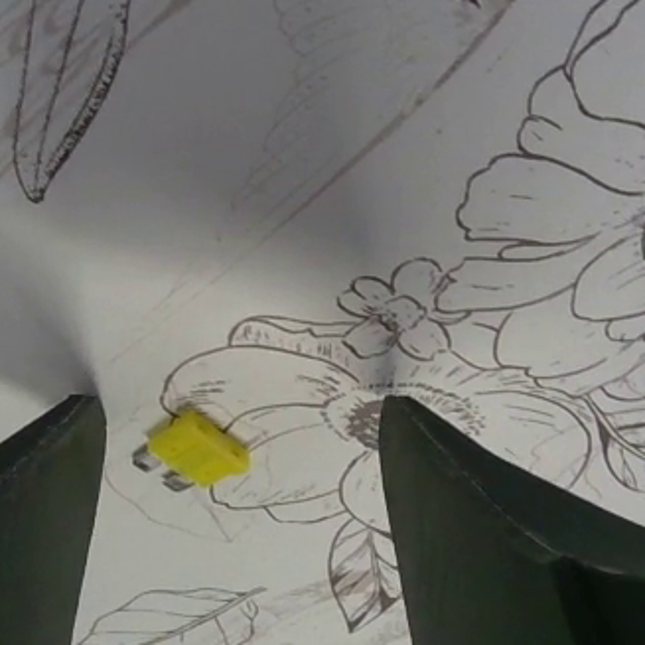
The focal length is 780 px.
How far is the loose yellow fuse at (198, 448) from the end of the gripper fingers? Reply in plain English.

From the end effector fingertips to the loose yellow fuse at (198, 448) it is 1.3 centimeters.

